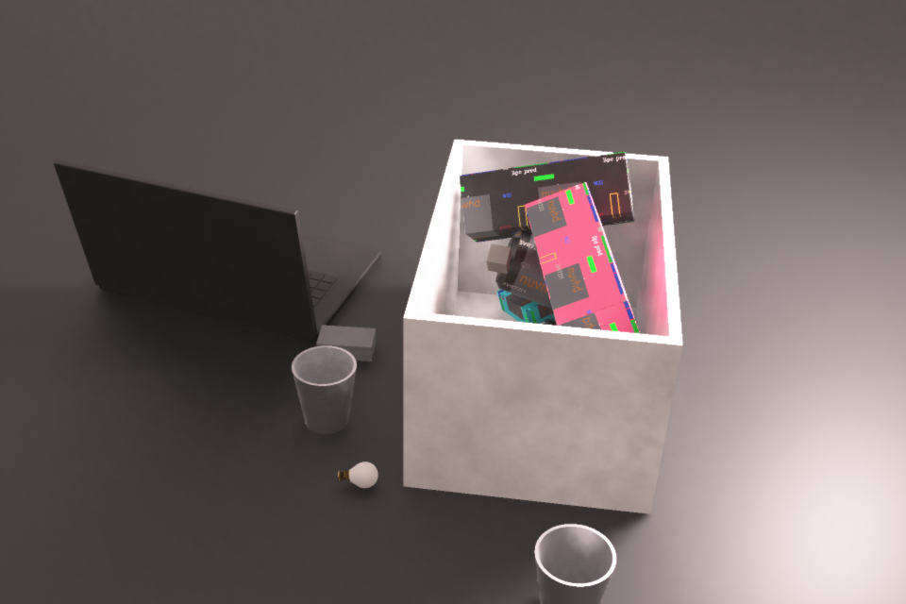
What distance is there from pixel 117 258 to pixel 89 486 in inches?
13.61

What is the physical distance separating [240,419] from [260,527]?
0.17 m

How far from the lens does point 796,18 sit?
92.09 inches

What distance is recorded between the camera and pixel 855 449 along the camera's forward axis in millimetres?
1204

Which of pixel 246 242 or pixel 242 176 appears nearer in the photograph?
pixel 246 242

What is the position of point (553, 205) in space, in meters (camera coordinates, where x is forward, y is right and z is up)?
(1.160, 0.109, 0.104)

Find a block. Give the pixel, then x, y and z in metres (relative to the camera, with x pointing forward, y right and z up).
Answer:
(498, 259), at (1.189, 0.051, 0.048)

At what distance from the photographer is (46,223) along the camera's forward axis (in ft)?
5.10

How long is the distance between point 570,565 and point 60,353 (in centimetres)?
68.3

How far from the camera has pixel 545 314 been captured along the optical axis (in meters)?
1.28

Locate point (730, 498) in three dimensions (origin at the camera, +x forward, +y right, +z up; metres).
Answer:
(1.136, 0.294, -0.208)

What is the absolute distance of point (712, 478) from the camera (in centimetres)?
116.0

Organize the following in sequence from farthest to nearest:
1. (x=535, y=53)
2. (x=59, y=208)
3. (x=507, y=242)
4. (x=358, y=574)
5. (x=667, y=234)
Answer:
1. (x=535, y=53)
2. (x=59, y=208)
3. (x=507, y=242)
4. (x=667, y=234)
5. (x=358, y=574)

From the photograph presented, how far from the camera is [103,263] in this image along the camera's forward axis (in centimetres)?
137.9

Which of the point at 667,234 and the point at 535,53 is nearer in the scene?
the point at 667,234

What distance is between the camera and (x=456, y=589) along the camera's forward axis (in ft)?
3.37

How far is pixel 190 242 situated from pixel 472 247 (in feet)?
1.17

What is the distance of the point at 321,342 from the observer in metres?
1.30
